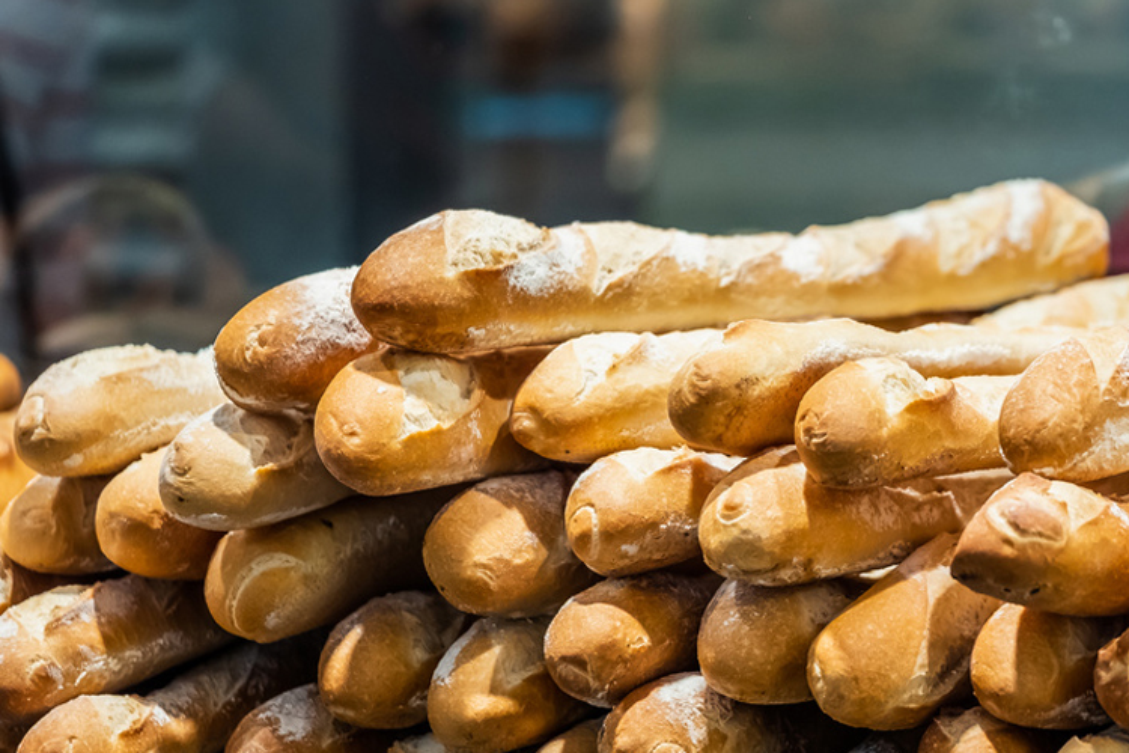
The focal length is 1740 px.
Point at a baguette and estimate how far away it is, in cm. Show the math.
Position in the image: (720, 277)
Edge pixels: (353, 295), (1105, 241)
Size in pixels = sqrt((1105 - 353)^2 + (295 - 241)^2) = 754 px
Real size ≈ 40.0 cm
Depth = focal length * real size / size in pixels = 1740 * 40.0 / 754 = 92.3 cm
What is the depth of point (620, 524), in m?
0.796
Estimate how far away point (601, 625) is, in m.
0.802
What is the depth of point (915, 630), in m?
0.755
